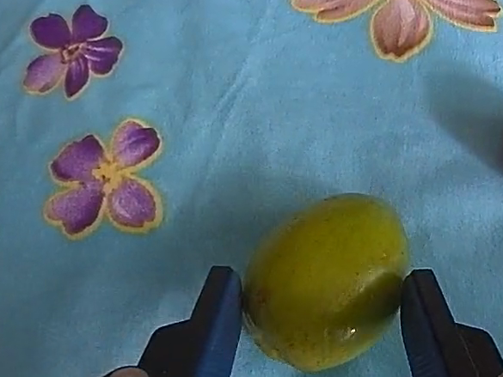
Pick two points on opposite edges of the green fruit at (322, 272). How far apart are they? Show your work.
True size ~ 3.7 cm
Edges: (294, 215), (363, 353)
Size in pixels = sqrt((363 - 294)**2 + (353 - 215)**2) = 154 px
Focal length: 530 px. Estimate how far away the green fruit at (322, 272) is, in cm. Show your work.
Depth = focal length * true size / size in pixels = 530 * 3.7 / 154 = 12.7 cm
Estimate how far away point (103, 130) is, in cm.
16.9
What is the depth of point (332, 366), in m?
0.122
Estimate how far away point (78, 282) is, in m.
0.139
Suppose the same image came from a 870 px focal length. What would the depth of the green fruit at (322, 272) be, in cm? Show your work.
Depth = focal length * true size / size in pixels = 870 * 3.7 / 154 = 20.9 cm
